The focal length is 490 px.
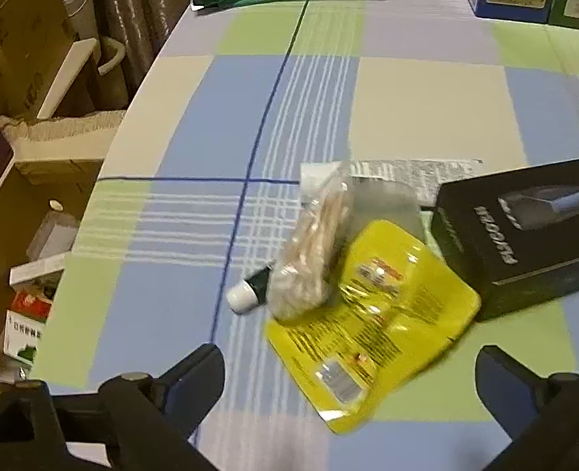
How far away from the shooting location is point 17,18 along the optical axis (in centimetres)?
90.4

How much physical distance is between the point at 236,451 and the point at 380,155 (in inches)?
9.39

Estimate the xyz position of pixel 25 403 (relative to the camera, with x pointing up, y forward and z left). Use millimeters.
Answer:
(-33, 84, 55)

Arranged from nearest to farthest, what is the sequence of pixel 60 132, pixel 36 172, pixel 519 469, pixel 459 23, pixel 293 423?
pixel 519 469 < pixel 293 423 < pixel 459 23 < pixel 36 172 < pixel 60 132

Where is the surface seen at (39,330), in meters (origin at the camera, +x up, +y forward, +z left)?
(-0.114, 0.532, 0.309)

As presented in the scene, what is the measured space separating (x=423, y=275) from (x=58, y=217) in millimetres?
625

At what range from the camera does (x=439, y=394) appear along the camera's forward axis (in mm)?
248

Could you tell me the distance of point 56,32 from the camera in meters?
1.117

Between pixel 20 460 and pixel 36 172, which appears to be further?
pixel 36 172

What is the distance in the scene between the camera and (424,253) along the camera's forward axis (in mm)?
260

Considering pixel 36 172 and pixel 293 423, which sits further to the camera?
pixel 36 172

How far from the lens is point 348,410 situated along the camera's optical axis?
24.4 cm

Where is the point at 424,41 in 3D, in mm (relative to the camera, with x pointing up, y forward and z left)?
(204, 465, -136)

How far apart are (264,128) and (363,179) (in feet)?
0.371

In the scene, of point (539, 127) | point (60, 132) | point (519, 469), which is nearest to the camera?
point (519, 469)

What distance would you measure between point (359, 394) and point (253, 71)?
0.320 metres

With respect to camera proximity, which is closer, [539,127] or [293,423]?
[293,423]

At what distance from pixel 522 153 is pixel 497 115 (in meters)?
0.049

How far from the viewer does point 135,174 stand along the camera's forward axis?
1.229 feet

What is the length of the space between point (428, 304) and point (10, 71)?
3.347 feet

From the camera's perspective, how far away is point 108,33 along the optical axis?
4.974 feet

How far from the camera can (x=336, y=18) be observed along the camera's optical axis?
502 mm

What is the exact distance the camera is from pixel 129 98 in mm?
1686
